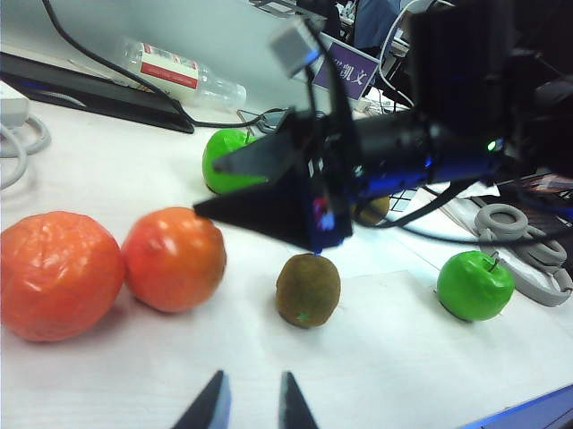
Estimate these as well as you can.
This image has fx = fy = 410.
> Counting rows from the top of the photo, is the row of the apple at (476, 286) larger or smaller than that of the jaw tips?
Smaller.
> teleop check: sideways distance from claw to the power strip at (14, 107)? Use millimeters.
251mm to the left.
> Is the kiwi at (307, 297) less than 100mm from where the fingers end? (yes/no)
No.
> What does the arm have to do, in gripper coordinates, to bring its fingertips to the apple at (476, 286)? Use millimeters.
213mm to the right, then 215mm down, then 302mm forward.
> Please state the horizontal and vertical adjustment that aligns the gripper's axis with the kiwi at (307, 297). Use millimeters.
18mm to the right, then 145mm down.
